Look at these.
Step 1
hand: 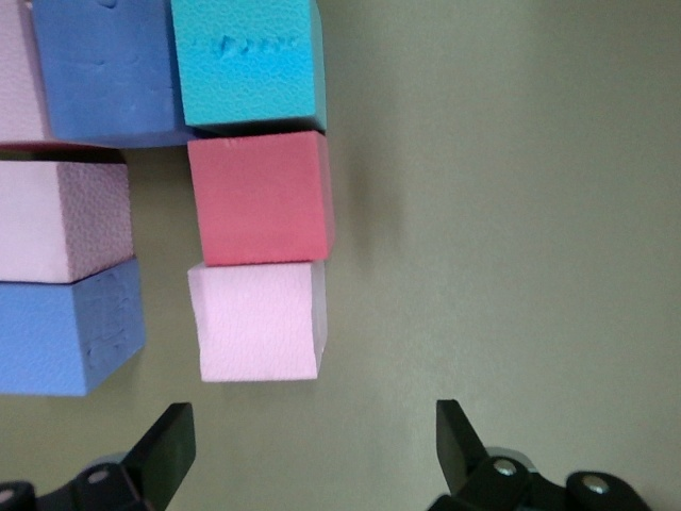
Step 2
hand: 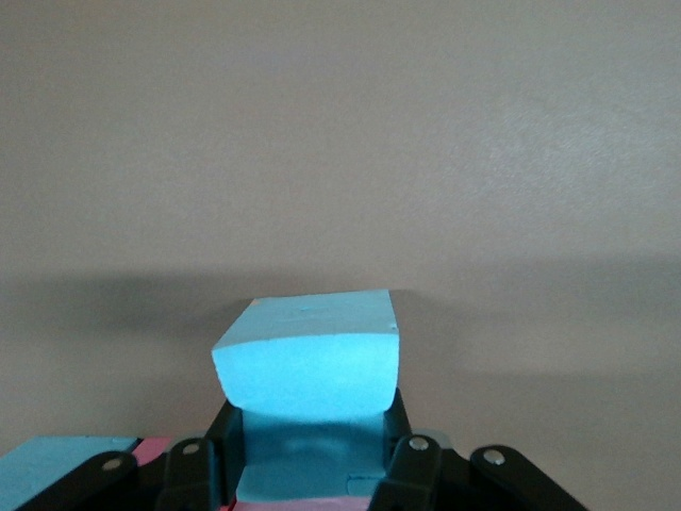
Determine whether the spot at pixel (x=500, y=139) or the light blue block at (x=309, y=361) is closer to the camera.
light blue block at (x=309, y=361)
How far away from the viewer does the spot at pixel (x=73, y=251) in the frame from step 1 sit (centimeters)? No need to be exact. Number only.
20
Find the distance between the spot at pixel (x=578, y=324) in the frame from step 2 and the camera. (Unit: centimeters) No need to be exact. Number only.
20
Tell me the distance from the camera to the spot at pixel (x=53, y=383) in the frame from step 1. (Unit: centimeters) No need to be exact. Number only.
21
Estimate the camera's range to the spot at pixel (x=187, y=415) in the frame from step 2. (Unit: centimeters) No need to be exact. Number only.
22
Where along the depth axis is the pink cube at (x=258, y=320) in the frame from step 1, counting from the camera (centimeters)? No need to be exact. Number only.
20
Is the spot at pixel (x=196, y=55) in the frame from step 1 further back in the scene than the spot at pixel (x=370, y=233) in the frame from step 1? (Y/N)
N.
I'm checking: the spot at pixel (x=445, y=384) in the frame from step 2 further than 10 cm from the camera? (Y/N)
Y.
